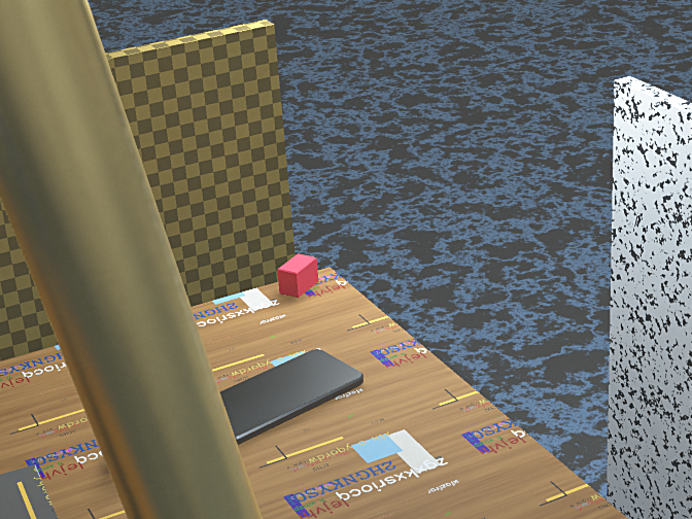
> Distance of the phone at x=286, y=392 from the lens, in m? A rough figure will do.
1.19
> Tell me the distance from the viewpoint to the point at x=135, y=332. Use m. A rough figure will do.
0.58
> Depth reading at the block at x=298, y=275, in m? A rough figure will do.
1.35
> How distant is the block at x=298, y=275 from the point at x=262, y=298, in m? A rough figure will do.
0.04
> What depth would a depth sensor at the camera report for the point at x=158, y=362, in m? A rough figure will do.
0.59
> Estimate how far from the lens the point at x=297, y=280 is. Use m. A rough figure will do.
1.35
